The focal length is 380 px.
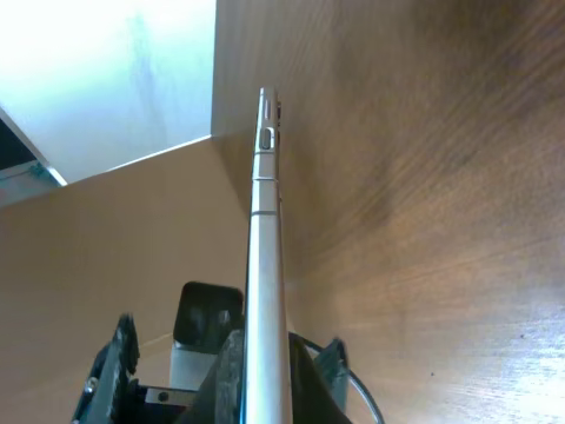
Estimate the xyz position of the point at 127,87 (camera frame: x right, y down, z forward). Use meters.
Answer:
(-0.278, -0.223, 0.675)

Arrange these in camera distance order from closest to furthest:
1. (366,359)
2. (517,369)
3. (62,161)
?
(517,369), (366,359), (62,161)

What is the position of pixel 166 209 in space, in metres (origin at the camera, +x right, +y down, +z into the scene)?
(-0.275, -0.007, 0.900)

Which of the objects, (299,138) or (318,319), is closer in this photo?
(299,138)

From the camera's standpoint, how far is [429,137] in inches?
10.93

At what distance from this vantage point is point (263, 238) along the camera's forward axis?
9.3 centimetres

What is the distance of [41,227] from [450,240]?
87.8 cm

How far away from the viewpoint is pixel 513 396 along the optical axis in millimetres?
292

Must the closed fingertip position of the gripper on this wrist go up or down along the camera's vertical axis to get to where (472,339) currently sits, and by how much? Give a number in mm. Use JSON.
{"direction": "down", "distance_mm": 69}

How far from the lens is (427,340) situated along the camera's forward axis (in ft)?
1.225

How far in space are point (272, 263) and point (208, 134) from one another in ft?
2.964

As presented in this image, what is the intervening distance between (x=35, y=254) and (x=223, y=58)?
0.607m

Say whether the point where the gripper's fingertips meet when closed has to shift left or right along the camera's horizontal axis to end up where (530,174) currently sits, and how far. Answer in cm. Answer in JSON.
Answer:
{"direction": "right", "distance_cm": 14.2}

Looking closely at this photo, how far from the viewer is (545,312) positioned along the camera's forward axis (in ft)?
0.785

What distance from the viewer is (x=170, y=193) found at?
0.910m

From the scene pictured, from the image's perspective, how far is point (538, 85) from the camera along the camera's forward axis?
0.196m

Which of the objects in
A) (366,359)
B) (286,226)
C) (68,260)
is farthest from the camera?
(68,260)

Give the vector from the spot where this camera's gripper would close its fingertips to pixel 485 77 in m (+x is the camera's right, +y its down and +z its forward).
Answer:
(0.119, -0.112, 0.126)

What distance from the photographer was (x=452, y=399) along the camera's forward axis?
1.210 feet

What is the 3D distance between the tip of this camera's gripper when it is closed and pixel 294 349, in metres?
0.016

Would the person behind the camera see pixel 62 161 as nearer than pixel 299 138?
No

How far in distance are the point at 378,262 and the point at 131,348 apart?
293 millimetres

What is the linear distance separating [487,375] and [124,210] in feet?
2.628

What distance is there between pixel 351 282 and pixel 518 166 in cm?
29.4

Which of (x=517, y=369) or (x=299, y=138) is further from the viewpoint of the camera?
(x=299, y=138)

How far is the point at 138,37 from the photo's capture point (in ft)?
1.916

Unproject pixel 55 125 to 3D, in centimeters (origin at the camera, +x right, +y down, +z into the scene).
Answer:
(-41.5, -15.9, 68.4)
